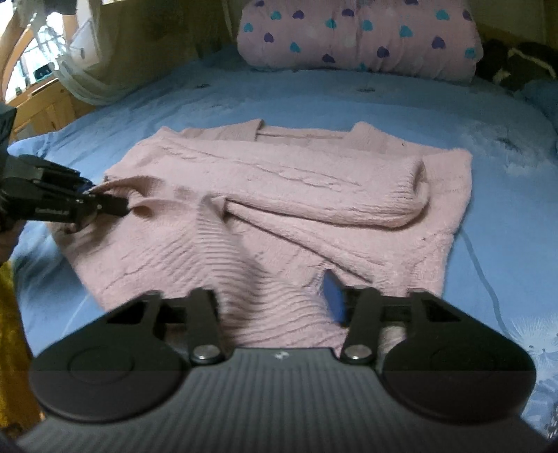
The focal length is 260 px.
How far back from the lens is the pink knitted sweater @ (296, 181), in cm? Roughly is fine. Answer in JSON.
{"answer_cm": 22}

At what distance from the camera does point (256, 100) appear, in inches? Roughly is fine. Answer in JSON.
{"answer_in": 22}

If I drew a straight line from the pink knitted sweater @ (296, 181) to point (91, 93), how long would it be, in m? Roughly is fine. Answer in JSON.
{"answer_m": 1.14}

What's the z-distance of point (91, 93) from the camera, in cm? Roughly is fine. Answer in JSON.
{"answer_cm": 80}

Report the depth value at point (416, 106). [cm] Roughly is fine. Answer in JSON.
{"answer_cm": 42}

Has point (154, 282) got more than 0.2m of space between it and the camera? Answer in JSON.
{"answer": false}

